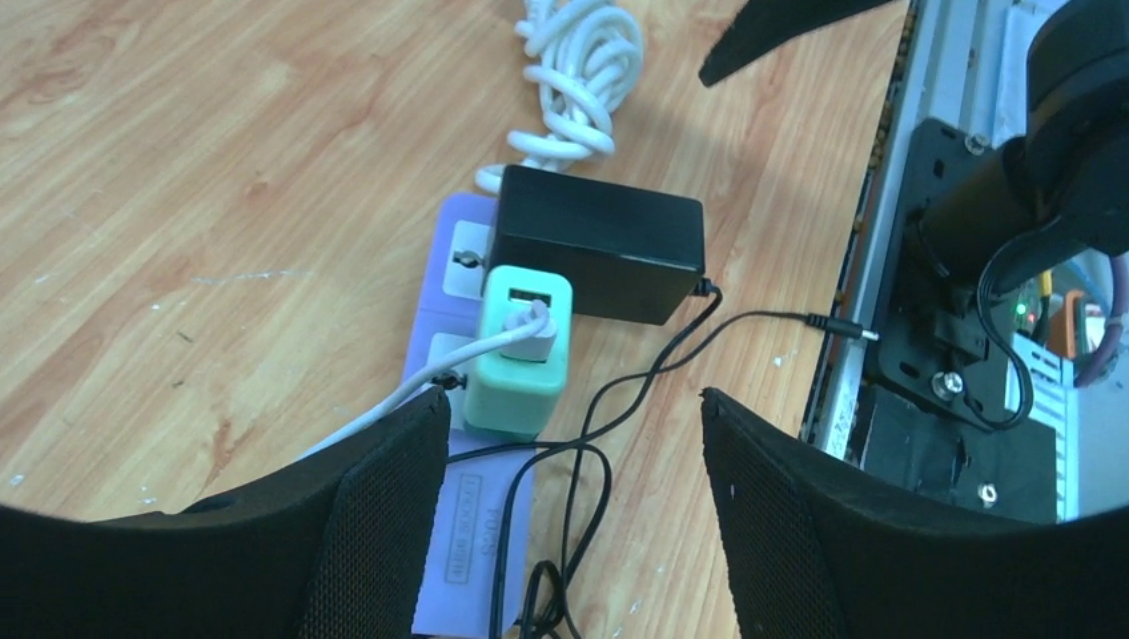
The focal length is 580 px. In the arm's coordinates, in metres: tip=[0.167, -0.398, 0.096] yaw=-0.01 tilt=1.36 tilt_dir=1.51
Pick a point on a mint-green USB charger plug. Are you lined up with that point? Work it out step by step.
Mint-green USB charger plug: at (515, 386)
Going straight down, the gripper lands at: (553, 429)
Error right in the picture ~ -0.014 m
Error up in the picture ~ 0.004 m
Picture right, in the arm's axes = (cos(yaw), sin(yaw)) = (cos(-0.01), sin(-0.01)) = (1.000, -0.010)
Picture up, in the arm's axes = (-sin(yaw), cos(yaw)) = (0.010, 1.000)
Move = error right * picture right + error up * picture up = -0.014 * (1.000, -0.010) + 0.004 * (0.010, 1.000) = (-0.014, 0.004) m
Target = tip + move = (0.167, -0.398) + (-0.014, 0.004) = (0.153, -0.394) m
Distance to move = sqrt((-0.014)**2 + 0.004**2) = 0.015 m
Lined up (within 0.02 m)? 0.015 < 0.02, so yes
